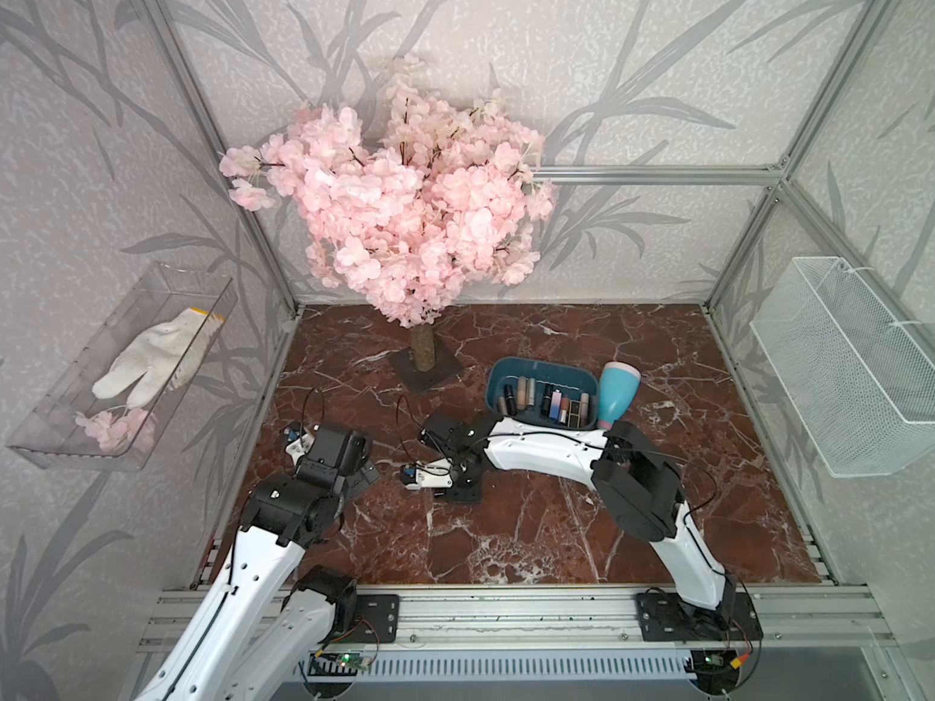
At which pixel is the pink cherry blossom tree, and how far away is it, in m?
(449, 197), 0.675 m
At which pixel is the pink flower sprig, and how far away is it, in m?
(125, 430), 0.609 m
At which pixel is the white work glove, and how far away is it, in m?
(161, 357), 0.686 m
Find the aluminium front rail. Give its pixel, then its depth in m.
(436, 620), 0.762 m
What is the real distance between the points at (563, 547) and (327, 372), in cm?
66.9
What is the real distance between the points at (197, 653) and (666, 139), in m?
1.095
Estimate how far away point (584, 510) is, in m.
0.874
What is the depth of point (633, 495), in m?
0.513
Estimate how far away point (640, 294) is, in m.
1.266
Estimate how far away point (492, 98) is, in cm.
74.2
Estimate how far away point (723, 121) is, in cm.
89.8
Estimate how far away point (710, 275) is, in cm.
121.2
